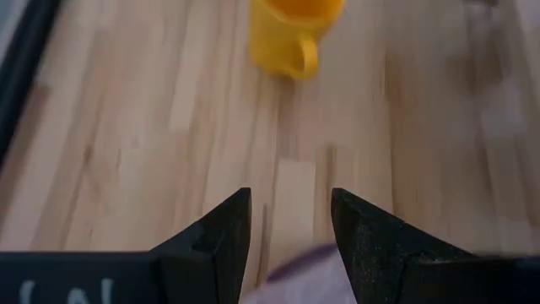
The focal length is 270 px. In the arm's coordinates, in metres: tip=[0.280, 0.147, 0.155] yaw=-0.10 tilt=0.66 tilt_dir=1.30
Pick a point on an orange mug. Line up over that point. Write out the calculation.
Orange mug: pixel (290, 31)
Where the gripper would land: (261, 225)
Error right in the image ≈ 0.016 m
Error up in the image ≈ 0.157 m
Image right, in the arm's axes = (cos(yaw), sin(yaw)) = (cos(-0.10), sin(-0.10)) = (0.995, -0.100)
Image up, in the arm's axes = (-sin(yaw), cos(yaw)) = (0.100, 0.995)
Move = error right × image right + error up × image up = 0.016 × (0.995, -0.100) + 0.157 × (0.100, 0.995) = (0.032, 0.155) m
Target = tip + move = (0.280, 0.147) + (0.032, 0.155) = (0.312, 0.302) m
Length of the move = √(0.032² + 0.155²) = 0.158 m
Already lined up (within 0.02 m)? 0.158 ≥ 0.02, so no
